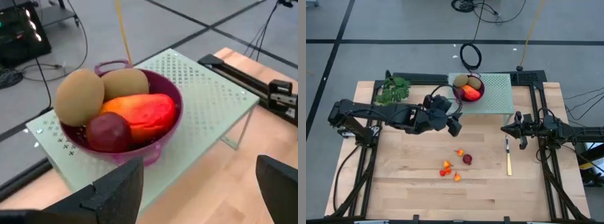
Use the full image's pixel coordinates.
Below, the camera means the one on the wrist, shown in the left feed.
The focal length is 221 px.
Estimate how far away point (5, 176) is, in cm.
134.3
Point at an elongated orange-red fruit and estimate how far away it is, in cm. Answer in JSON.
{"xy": [139, 112], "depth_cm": 26.6}
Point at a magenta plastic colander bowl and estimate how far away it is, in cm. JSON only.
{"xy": [152, 154], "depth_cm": 24.7}
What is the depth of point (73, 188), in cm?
27.6
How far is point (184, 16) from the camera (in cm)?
283.9
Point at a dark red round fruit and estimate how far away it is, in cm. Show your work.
Position in the image: (109, 131)
Edge pixels: (86, 135), (129, 129)
Size in pixels = √((129 - 86)² + (135 - 129)²) = 43 px
Actual size ≈ 4.5 cm
Distance = focal length × actual size / size in pixels = 221 × 4.5 / 43 = 23.1 cm
